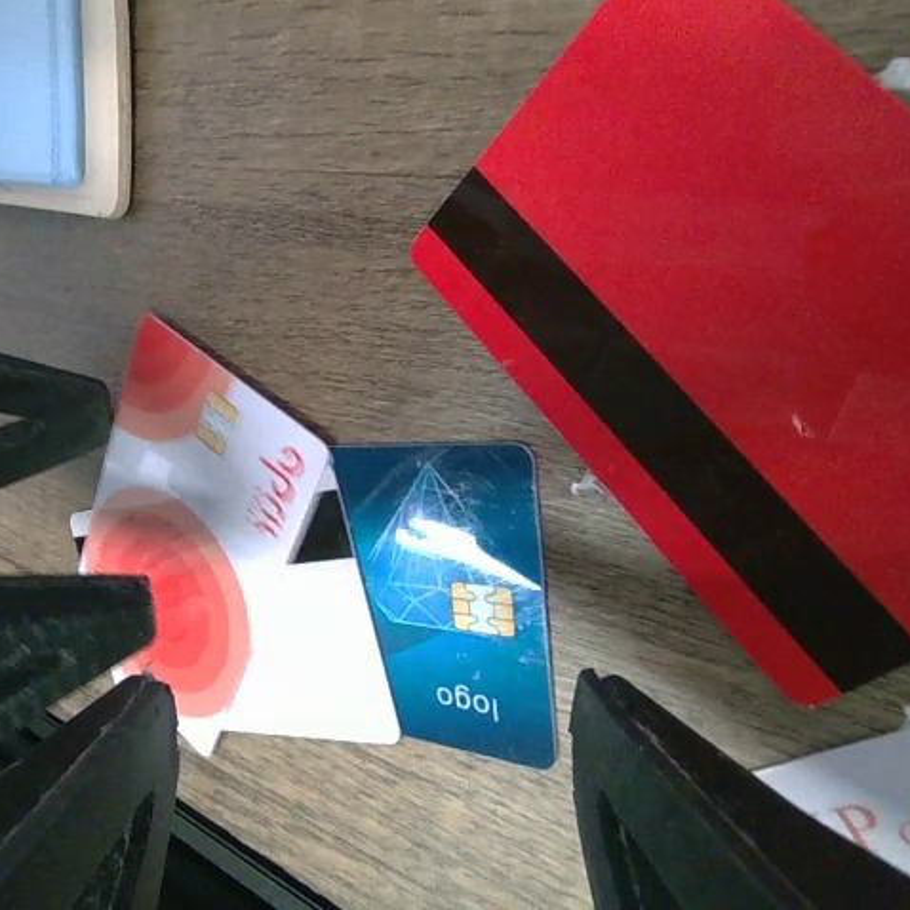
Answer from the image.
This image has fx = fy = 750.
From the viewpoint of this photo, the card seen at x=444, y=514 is twelve centimetres away.
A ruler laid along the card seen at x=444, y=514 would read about five centimetres.
